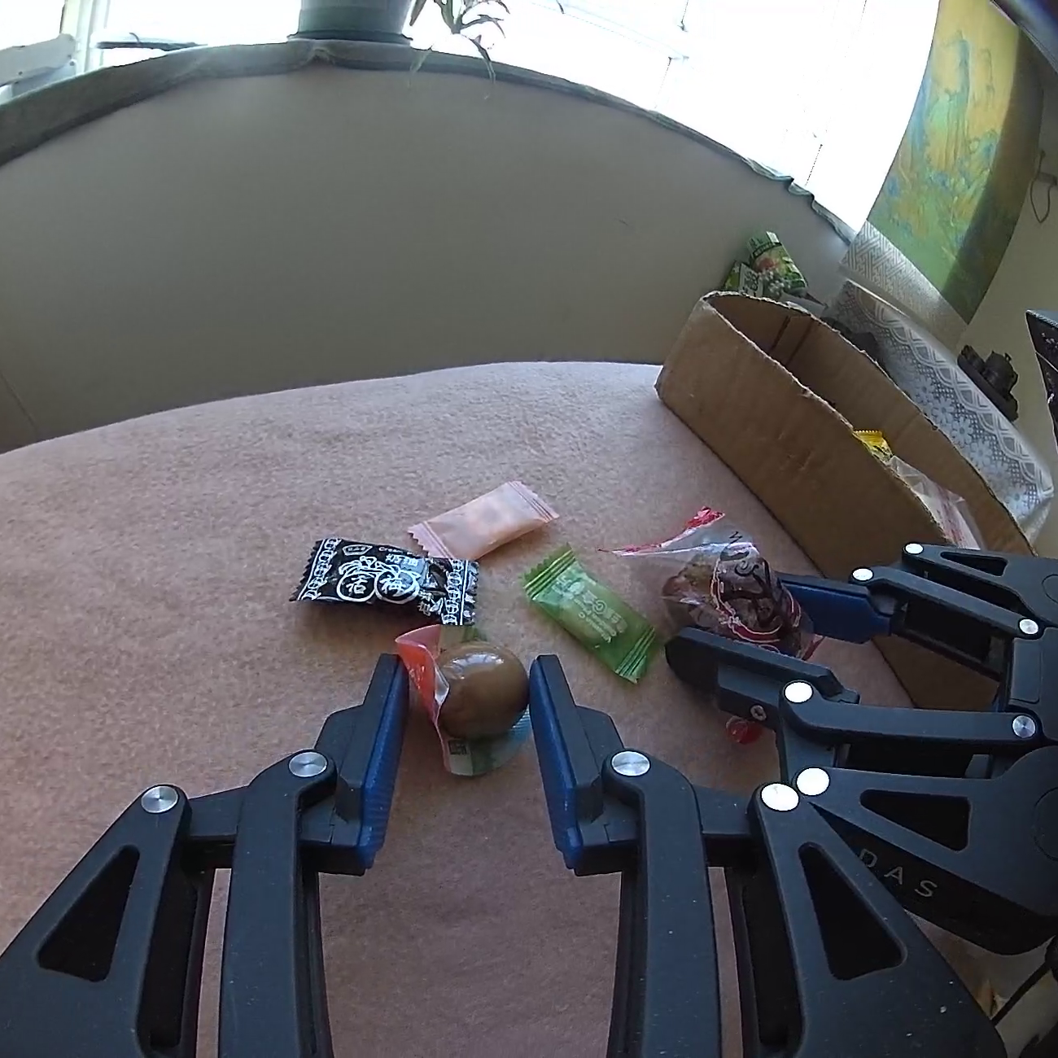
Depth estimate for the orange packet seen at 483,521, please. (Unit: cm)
around 16.7 cm

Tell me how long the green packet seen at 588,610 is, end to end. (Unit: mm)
around 48 mm

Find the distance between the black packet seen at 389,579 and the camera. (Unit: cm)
around 13.9 cm

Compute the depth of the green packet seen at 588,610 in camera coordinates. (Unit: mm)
around 151 mm

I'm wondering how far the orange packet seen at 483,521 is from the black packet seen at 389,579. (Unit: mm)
around 42 mm

